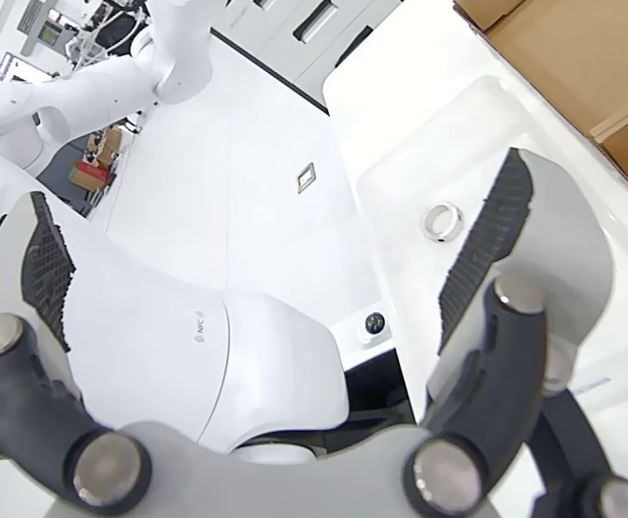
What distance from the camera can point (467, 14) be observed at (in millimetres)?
574

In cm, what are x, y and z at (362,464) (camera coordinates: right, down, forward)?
(0.6, 2.7, 6.5)

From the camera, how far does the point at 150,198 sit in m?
3.994

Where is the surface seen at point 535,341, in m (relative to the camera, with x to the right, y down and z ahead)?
(0.033, 0.013, 0.074)

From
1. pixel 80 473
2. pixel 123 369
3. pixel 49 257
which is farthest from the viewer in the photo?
pixel 123 369

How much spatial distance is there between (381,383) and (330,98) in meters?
0.595

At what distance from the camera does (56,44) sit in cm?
498.8

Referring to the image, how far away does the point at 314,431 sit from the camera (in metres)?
0.594

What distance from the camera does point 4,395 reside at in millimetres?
68

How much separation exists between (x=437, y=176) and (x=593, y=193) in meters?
0.197

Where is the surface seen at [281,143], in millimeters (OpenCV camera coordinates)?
(-234, -682, 2649)

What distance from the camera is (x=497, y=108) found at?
0.550 m

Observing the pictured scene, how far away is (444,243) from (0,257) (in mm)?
502

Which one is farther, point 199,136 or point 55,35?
point 55,35

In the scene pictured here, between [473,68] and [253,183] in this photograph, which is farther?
[253,183]

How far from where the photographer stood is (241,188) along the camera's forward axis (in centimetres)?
287.7

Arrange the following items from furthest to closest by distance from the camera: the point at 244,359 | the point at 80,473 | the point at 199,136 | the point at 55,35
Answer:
1. the point at 55,35
2. the point at 199,136
3. the point at 244,359
4. the point at 80,473

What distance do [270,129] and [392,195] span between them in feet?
7.728

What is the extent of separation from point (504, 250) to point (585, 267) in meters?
0.014

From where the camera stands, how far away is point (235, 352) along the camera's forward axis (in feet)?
1.750

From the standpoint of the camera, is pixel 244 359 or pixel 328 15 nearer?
pixel 244 359

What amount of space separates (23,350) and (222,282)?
2.562 metres

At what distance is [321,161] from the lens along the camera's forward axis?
7.339ft
